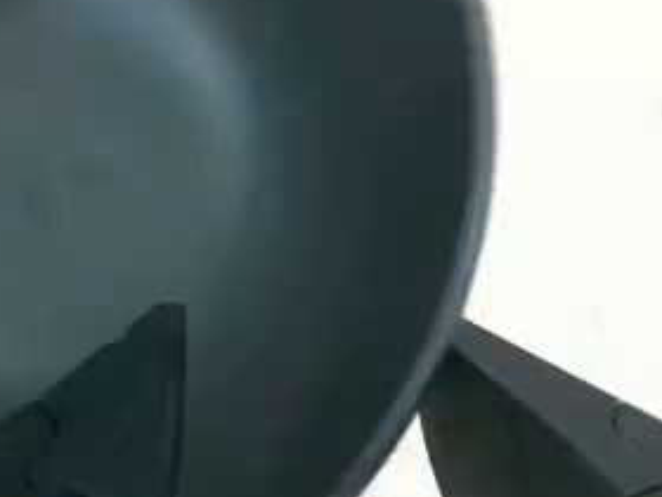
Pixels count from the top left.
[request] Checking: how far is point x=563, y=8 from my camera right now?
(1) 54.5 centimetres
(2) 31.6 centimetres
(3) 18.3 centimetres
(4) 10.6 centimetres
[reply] (3)
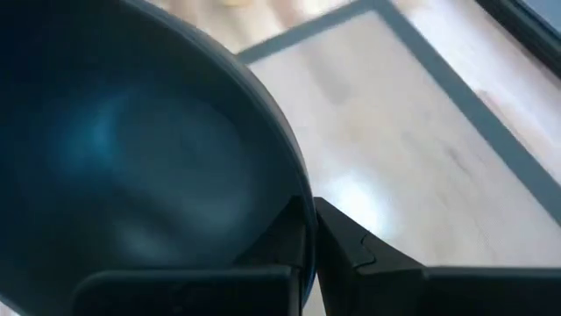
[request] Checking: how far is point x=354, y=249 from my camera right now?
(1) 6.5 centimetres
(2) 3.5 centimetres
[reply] (1)
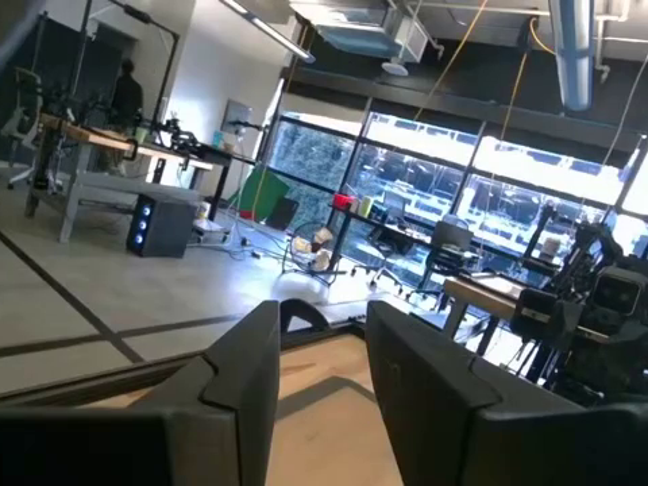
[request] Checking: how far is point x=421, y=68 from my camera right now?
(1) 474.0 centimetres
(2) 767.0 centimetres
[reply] (1)
